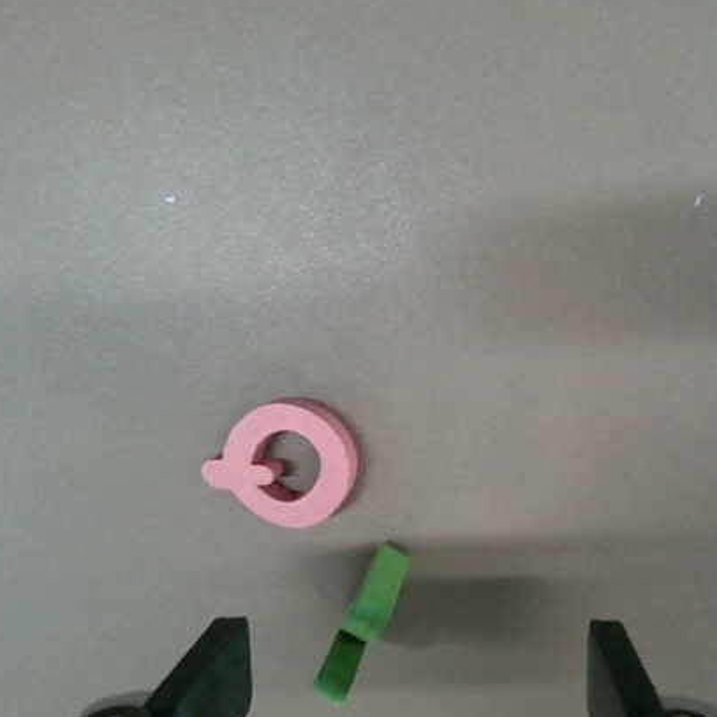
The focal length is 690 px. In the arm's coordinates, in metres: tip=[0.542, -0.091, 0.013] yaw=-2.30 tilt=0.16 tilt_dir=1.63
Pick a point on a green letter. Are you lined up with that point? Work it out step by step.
Green letter: at (363, 622)
Where the gripper would land: (430, 624)
Offset right in the picture ≈ -0.012 m
Offset up in the picture ≈ 0.013 m
Picture right, in the arm's axes = (cos(yaw), sin(yaw)) = (cos(-2.30), sin(-2.30)) = (-0.666, -0.746)
Picture up, in the arm's axes = (-sin(yaw), cos(yaw)) = (0.746, -0.666)
Move = offset right * picture right + offset up * picture up = -0.012 * (-0.666, -0.746) + 0.013 * (0.746, -0.666) = (0.018, 0.000) m
Goal = tip + move = (0.542, -0.091) + (0.018, 0.000) = (0.560, -0.091) m
Length of the move = sqrt(0.018^2 + 0.000^2) = 0.018 m
Lined up (within 0.02 m)? 0.018 < 0.02, so yes
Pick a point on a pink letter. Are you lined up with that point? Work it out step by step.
Pink letter: at (295, 464)
Where the gripper would land: (430, 624)
Offset right in the picture ≈ -0.035 m
Offset up in the picture ≈ 0.045 m
Picture right, in the arm's axes = (cos(yaw), sin(yaw)) = (cos(-2.30), sin(-2.30)) = (-0.666, -0.746)
Picture up, in the arm's axes = (-sin(yaw), cos(yaw)) = (0.746, -0.666)
Move = offset right * picture right + offset up * picture up = -0.035 * (-0.666, -0.746) + 0.045 * (0.746, -0.666) = (0.057, -0.004) m
Goal = tip + move = (0.542, -0.091) + (0.057, -0.004) = (0.599, -0.095) m
Length of the move = sqrt(0.057^2 + (-0.004)^2) = 0.057 m
Lined up (within 0.02 m)? 0.057 >= 0.02, so no
